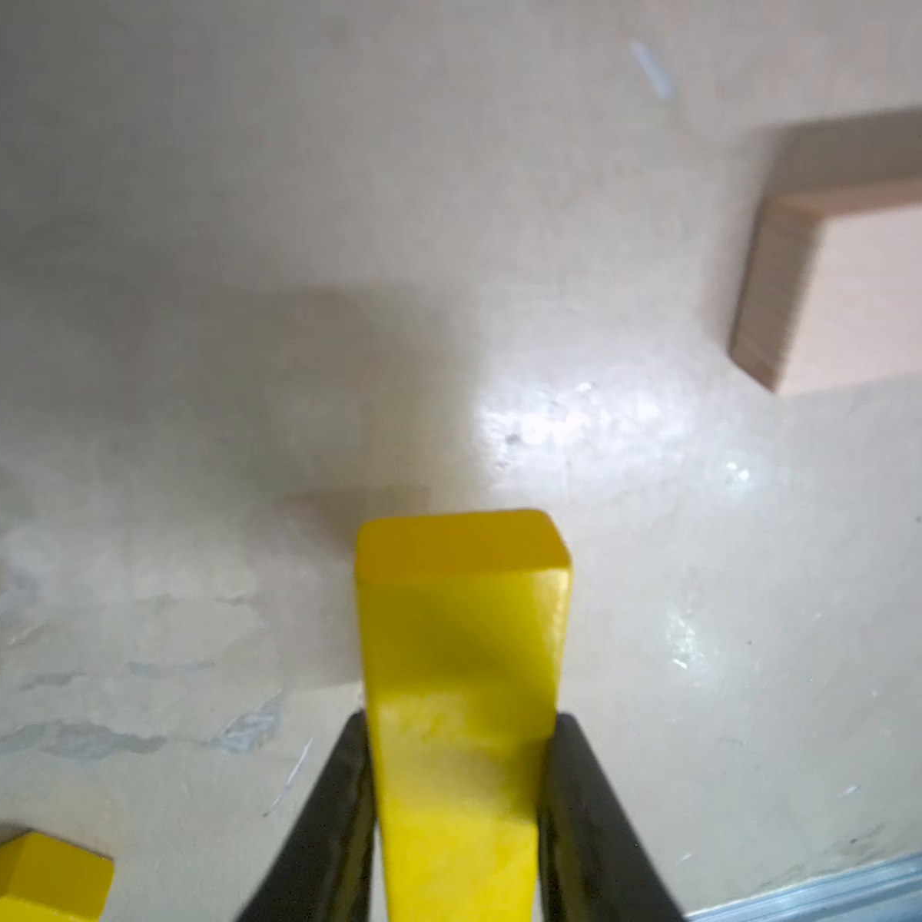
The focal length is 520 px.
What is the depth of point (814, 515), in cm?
12.5
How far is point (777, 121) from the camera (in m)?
0.079
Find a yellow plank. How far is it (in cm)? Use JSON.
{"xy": [459, 581], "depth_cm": 6.7}
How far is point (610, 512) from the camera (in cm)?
11.3
